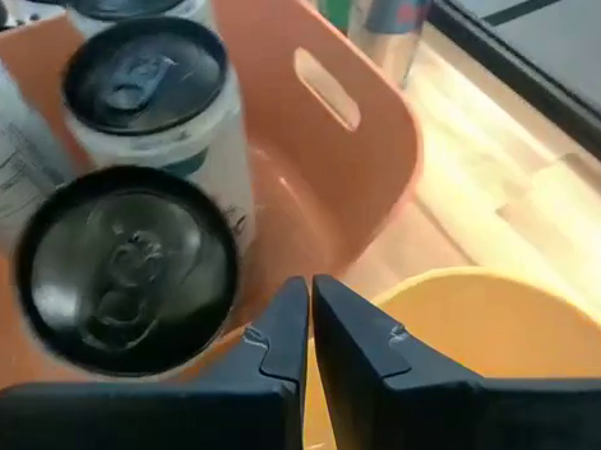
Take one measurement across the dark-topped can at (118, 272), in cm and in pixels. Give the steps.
Physical size ≈ 5.4 cm
Edge pixels: (15, 280), (238, 264)
Apparent size = √((238 − 15)² + (280 − 264)²) = 224 px
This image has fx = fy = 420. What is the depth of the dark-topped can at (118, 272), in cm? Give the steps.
Depth = focal length × physical size ÷ apparent size = 420 × 5.4 ÷ 224 = 10.1 cm
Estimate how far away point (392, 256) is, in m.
0.270
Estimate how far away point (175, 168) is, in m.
0.130
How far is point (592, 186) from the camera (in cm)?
29.0
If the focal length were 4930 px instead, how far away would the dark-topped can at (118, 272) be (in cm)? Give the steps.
Depth = focal length × physical size ÷ apparent size = 4930 × 5.4 ÷ 224 = 118.8 cm
